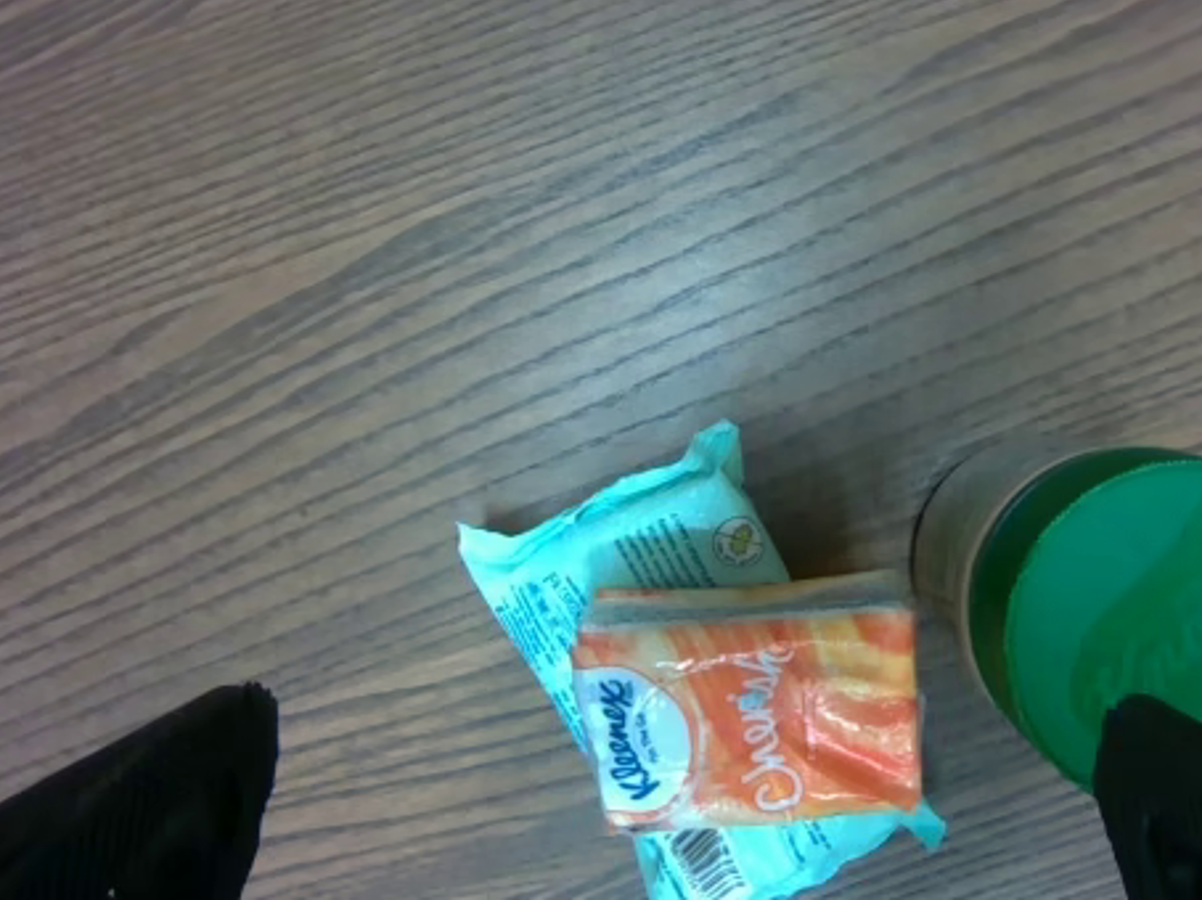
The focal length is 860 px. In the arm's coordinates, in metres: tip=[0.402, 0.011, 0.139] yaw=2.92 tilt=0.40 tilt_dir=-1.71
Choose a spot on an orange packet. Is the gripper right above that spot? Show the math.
Orange packet: pixel (742, 684)
Spot straight below the gripper: (709, 553)
Offset right in the image ≈ 0.008 m
Offset up in the image ≈ -0.021 m
Image right, in the arm's axes = (cos(yaw), sin(yaw)) = (cos(2.92), sin(2.92)) = (-0.976, 0.220)
Image up, in the arm's axes = (-sin(yaw), cos(yaw)) = (-0.220, -0.976)
Move = offset right × image right + offset up × image up = 0.008 × (-0.976, 0.220) + (-0.021) × (-0.220, -0.976) = (-0.003, 0.022) m
Goal = tip + move = (0.402, 0.011) + (-0.003, 0.022) = (0.399, 0.033) m
Length of the move = √((-0.003)² + 0.022²) = 0.022 m
Lined up (within 0.02 m)? 0.022 ≥ 0.02, so no
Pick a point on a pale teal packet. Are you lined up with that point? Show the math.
Pale teal packet: pixel (665, 533)
Spot straight below the gripper: (709, 553)
Offset right in the image ≈ -0.010 m
Offset up in the image ≈ 0.005 m
Image right, in the arm's axes = (cos(yaw), sin(yaw)) = (cos(2.92), sin(2.92)) = (-0.976, 0.220)
Image up, in the arm's axes = (-sin(yaw), cos(yaw)) = (-0.220, -0.976)
Move = offset right × image right + offset up × image up = -0.010 × (-0.976, 0.220) + 0.005 × (-0.220, -0.976) = (0.009, -0.007) m
Goal = tip + move = (0.402, 0.011) + (0.009, -0.007) = (0.411, 0.004) m
Length of the move = √(0.009² + (-0.007)²) = 0.011 m
Lined up (within 0.02 m)? 0.011 < 0.02, so yes
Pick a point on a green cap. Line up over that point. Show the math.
Green cap: pixel (1190, 594)
Spot straight below the gripper: (709, 553)
Offset right in the image ≈ 0.085 m
Offset up in the image ≈ 0.004 m
Image right, in the arm's axes = (cos(yaw), sin(yaw)) = (cos(2.92), sin(2.92)) = (-0.976, 0.220)
Image up, in the arm's axes = (-sin(yaw), cos(yaw)) = (-0.220, -0.976)
Move = offset right × image right + offset up × image up = 0.085 × (-0.976, 0.220) + 0.004 × (-0.220, -0.976) = (-0.084, 0.015) m
Goal = tip + move = (0.402, 0.011) + (-0.084, 0.015) = (0.318, 0.026) m
Length of the move = √((-0.084)² + 0.015²) = 0.085 m
Lined up before the move (within 0.02 m)? 0.085 ≥ 0.02, so no
